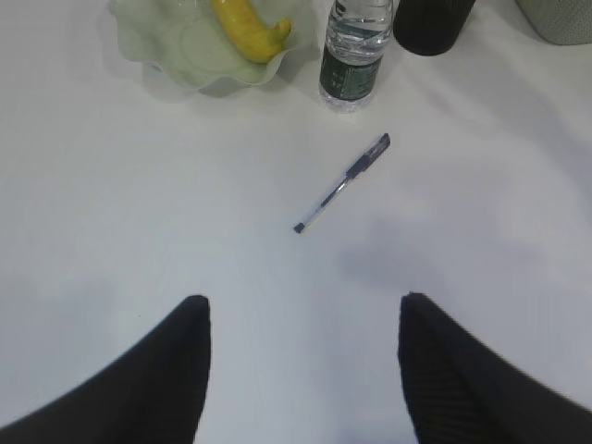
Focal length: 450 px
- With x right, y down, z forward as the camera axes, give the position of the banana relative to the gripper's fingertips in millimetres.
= (-46, -208, 366)
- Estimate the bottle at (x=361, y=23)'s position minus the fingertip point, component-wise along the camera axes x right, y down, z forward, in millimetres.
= (55, -193, 282)
